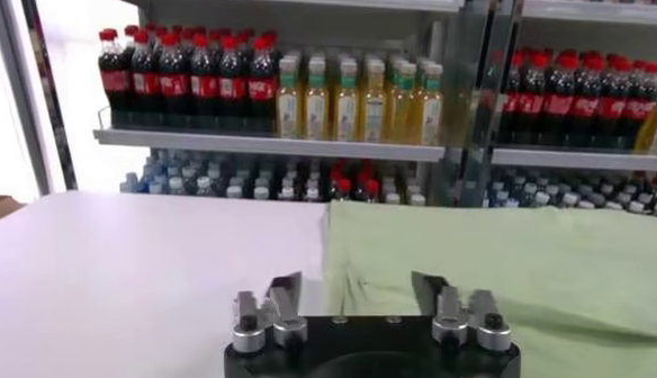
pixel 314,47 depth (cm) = 114.7
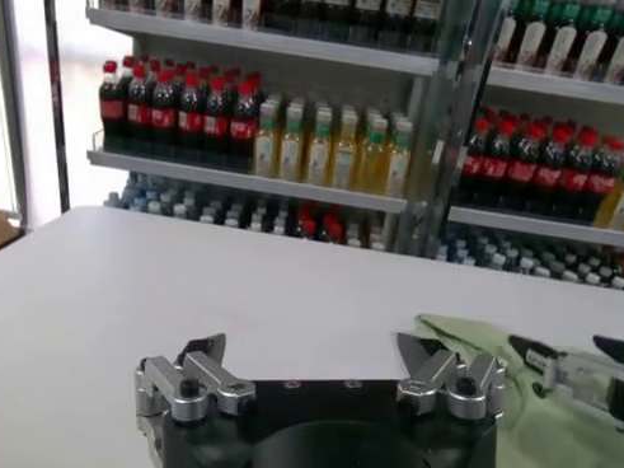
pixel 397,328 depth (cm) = 46.8
